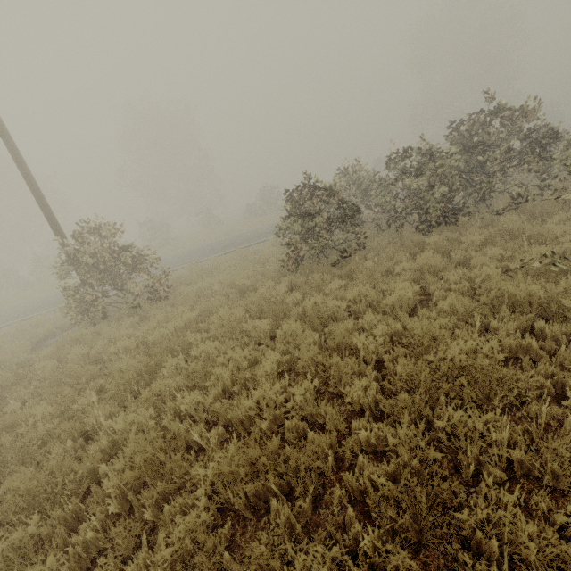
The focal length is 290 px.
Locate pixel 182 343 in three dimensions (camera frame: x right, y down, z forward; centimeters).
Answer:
(-245, 139, 679)

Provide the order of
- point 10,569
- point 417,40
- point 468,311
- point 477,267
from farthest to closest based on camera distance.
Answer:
1. point 417,40
2. point 477,267
3. point 468,311
4. point 10,569

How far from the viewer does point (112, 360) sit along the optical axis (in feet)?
23.5

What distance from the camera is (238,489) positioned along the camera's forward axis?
10.2 ft

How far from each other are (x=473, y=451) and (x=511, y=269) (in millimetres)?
5074

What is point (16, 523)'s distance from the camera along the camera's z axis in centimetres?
317

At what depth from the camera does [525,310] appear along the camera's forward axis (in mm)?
4684

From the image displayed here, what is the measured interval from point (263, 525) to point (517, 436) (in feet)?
9.09

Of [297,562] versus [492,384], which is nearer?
[297,562]

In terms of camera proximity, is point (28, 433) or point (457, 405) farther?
point (28, 433)

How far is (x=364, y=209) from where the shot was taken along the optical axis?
1259 cm

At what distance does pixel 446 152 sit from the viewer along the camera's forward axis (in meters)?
8.27

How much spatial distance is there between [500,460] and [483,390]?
82 centimetres

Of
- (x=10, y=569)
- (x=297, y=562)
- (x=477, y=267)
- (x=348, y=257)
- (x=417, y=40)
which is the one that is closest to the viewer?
(x=297, y=562)

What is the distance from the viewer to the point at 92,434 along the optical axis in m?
4.62

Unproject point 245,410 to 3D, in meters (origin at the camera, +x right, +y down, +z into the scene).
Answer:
(-0.57, 1.80, 4.10)

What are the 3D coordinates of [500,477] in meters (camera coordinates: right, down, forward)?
(2.02, 1.81, 2.69)

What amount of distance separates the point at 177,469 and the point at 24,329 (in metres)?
11.6

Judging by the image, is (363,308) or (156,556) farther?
(363,308)

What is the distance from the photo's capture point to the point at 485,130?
8.48m
